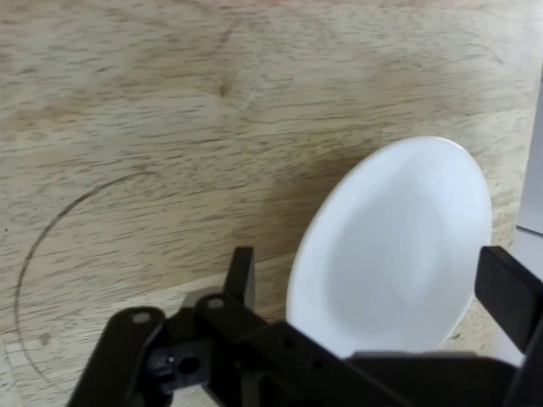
**What depth would a depth sensor at the camera report for the point at 445,331? Round it.**
0.30 m

**Checking: how far is the plate at 391,255 from my camera right now? Round it.**
0.27 m

**From the camera's point of view, which is nearer: the point at 348,286 or the point at 133,252?**
the point at 133,252

**From the camera's point of view, is the point at 7,221 or the point at 227,269 farther away?**
the point at 227,269

**Is the point at 376,310 more distant from the camera than 0.1 m? (Y/N)**
Y

